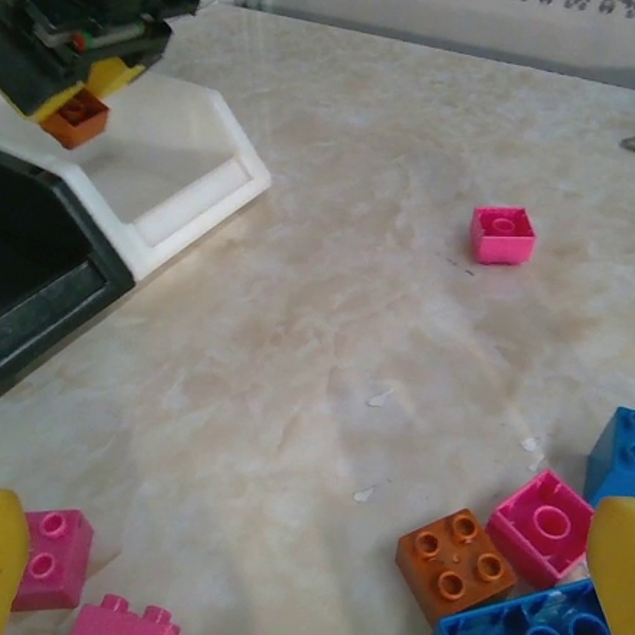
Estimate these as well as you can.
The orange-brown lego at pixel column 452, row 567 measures 3.5 centimeters across.
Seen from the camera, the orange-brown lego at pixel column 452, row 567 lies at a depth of 20.6 centimeters.
